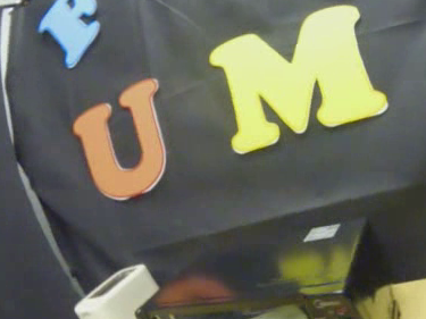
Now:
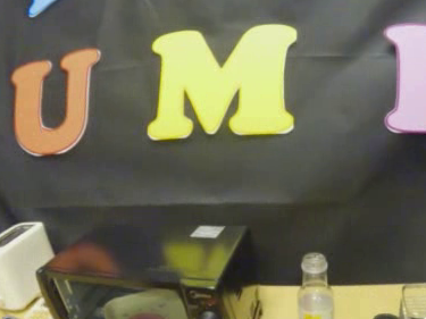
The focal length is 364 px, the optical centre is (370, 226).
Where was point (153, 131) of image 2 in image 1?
[239, 144]
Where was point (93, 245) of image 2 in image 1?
[200, 274]
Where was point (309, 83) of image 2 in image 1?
[390, 56]
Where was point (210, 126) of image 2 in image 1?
[298, 125]
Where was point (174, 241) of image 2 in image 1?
[287, 251]
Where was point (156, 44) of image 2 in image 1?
[213, 58]
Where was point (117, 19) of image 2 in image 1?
[163, 45]
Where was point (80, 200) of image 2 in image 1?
[180, 234]
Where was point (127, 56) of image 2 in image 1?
[187, 77]
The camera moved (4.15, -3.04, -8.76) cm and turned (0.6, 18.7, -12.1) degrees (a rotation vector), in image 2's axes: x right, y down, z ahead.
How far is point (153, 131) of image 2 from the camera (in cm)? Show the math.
Same point in image 1: (239, 144)
Lens distortion: too large to triangulate
Estimated depth ~ 71.4 cm
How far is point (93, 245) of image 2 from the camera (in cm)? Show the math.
Same point in image 1: (200, 274)
Lens distortion: too large to triangulate
Estimated depth ~ 52.5 cm
